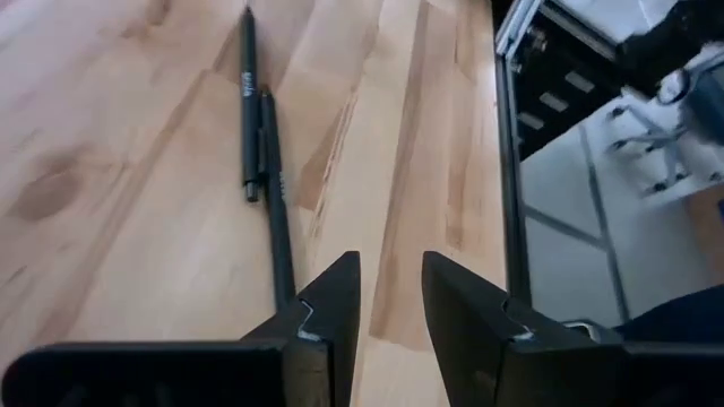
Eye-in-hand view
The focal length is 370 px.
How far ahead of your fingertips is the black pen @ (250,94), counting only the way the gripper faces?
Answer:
127 mm
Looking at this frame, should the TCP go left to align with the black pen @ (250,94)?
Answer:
yes
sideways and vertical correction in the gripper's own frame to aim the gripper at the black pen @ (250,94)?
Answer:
77 mm to the left; 44 mm up
